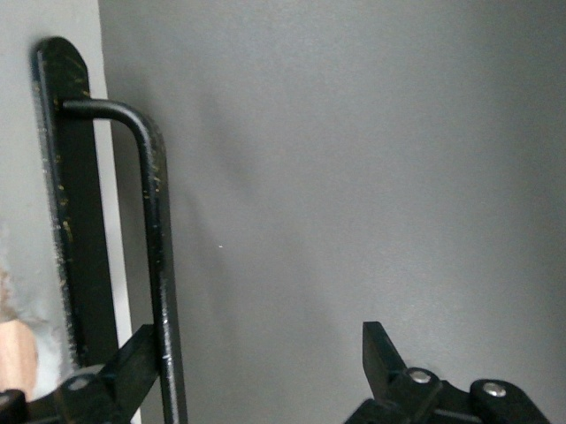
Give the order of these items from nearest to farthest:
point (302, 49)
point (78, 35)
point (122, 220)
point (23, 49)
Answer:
1. point (23, 49)
2. point (78, 35)
3. point (302, 49)
4. point (122, 220)

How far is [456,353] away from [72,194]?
33.0 cm

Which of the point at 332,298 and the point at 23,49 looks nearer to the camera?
the point at 23,49

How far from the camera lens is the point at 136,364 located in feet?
0.41

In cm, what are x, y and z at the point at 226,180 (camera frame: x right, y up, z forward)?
(-4.8, 2.9, 28.0)

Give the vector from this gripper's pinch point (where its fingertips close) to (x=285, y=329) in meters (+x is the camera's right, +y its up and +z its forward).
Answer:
(0.010, -0.040, 0.141)

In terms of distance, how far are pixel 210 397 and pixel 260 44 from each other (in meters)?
0.31

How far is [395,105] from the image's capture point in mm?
273

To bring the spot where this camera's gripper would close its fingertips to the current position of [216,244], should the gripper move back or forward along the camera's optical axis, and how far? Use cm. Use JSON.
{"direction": "forward", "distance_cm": 12.5}

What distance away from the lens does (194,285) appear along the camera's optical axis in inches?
11.64

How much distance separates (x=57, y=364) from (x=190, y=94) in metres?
0.20

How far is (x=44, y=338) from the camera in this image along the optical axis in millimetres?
138

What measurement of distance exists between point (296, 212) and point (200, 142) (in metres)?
0.10

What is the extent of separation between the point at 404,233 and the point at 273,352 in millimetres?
157

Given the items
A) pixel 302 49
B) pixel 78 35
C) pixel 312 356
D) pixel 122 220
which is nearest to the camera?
pixel 78 35

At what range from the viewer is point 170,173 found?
27.8cm

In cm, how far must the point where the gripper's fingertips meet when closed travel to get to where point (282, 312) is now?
14.0

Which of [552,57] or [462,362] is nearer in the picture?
[552,57]

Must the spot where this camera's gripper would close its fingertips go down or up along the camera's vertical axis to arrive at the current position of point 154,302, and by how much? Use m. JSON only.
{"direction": "up", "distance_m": 0.026}

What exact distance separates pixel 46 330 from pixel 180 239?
15.2 centimetres

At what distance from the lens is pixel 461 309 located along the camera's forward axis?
0.31 meters

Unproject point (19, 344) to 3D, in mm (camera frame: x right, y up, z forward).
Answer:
(-103, -50, 132)

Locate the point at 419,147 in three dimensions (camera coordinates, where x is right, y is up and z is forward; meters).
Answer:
(0.109, 0.056, 0.279)

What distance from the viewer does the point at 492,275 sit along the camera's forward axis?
0.988 feet

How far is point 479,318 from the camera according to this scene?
308 mm

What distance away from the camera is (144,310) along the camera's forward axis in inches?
11.73

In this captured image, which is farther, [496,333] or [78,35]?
[496,333]
